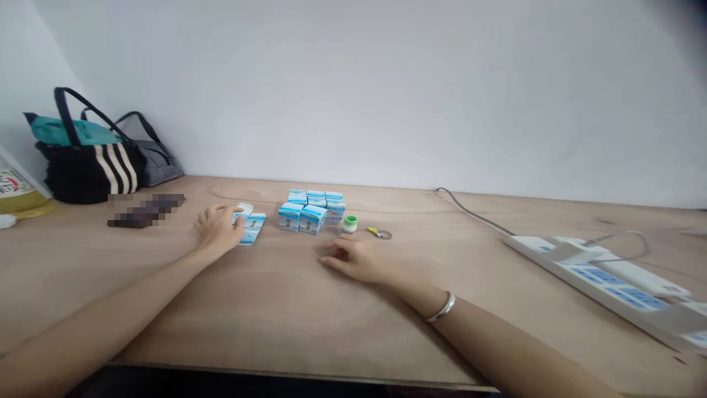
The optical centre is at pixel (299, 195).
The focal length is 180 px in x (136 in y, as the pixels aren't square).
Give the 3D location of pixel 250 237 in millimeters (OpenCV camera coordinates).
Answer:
(-101, 115, 363)

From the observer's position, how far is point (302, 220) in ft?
1.26

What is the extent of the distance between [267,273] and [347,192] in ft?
1.51

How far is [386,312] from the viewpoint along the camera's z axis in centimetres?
24.7

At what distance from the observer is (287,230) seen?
1.334 ft

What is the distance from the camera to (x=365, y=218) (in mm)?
469

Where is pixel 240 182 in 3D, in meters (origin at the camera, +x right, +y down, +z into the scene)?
(-0.225, -0.063, 0.670)

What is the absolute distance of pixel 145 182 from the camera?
56.2 cm

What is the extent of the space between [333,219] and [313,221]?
0.267 feet

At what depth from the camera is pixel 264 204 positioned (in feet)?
1.64

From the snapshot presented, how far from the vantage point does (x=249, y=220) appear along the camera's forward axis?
1.401ft

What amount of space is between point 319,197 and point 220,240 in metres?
0.24

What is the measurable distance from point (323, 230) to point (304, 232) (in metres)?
0.05

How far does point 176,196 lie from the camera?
1.669 feet

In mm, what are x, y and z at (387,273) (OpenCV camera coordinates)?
(123, 145, 247)

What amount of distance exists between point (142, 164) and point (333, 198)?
58.0cm

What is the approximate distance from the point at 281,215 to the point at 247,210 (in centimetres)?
13.7

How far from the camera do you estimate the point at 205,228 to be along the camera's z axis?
0.32 m
